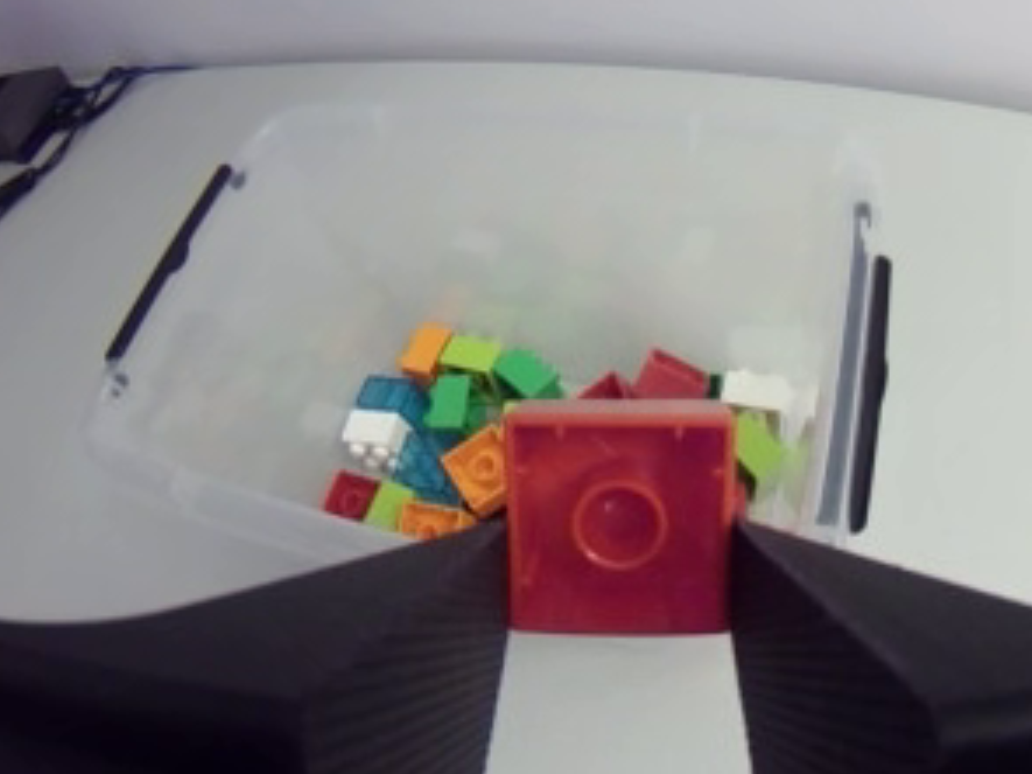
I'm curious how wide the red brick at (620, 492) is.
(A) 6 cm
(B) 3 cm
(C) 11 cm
B
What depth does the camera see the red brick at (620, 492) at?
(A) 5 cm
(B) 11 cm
B
